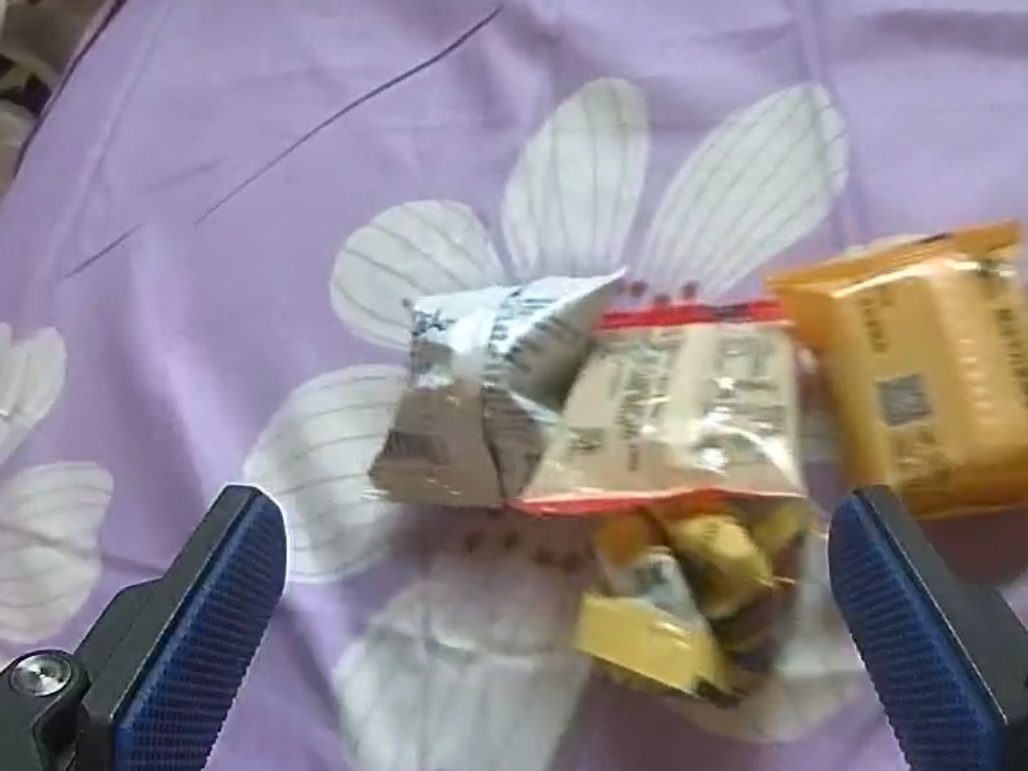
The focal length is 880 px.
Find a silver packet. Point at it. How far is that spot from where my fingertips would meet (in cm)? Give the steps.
Where the fingertips would meet: pixel (568, 505), depth ≈ 12.9 cm
Silver packet: pixel (491, 409), depth ≈ 24.8 cm
Ahead = object depth - fingertip depth = 24.8 - 12.9 = 11.9 cm
Right of the fingertips ≈ -2.1 cm
Down from the fingertips ≈ 0.5 cm
Total distance = √(ahead² + right² + down²) = √(11.9² + (-2.1)² + 0.5²) = 12.1 cm
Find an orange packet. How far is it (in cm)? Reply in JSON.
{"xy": [939, 381], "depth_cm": 22.2}
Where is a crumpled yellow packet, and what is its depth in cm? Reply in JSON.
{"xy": [683, 608], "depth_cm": 19.6}
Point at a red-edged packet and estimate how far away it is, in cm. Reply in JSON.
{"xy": [683, 416], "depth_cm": 23.0}
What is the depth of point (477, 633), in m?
0.25
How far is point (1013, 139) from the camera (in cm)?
28.4
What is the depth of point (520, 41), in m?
0.37
